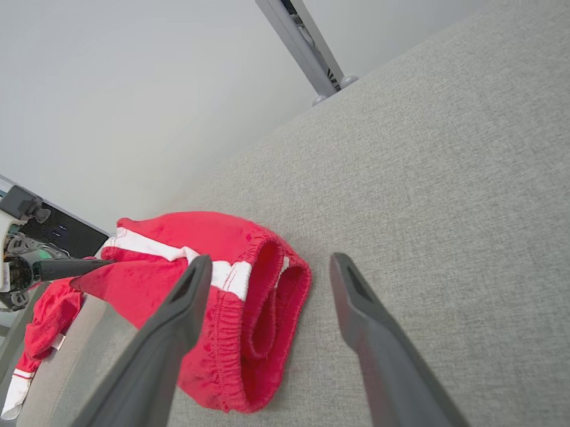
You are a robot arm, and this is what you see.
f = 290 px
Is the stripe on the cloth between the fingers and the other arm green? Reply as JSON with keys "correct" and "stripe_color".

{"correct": false, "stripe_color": "white"}

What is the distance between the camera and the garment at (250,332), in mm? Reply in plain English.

About 180 millimeters.

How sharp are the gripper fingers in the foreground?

The gripper fingers look soft and slightly out of focus.

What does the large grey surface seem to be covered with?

Woven fabric

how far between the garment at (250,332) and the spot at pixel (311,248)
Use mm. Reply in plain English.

~85 millimeters

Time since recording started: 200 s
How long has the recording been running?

200 s

